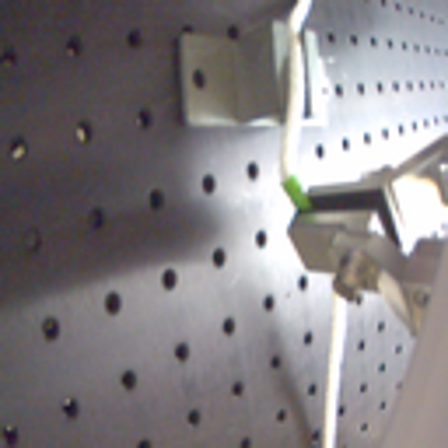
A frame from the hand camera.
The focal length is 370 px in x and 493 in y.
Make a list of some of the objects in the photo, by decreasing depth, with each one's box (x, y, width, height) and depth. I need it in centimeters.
white metal bracket: [182, 21, 147, 105]; 15.5 cm
metal pegboard: [0, 0, 448, 448]; 14.4 cm
white cable: [280, 0, 32, 182]; 13.8 cm

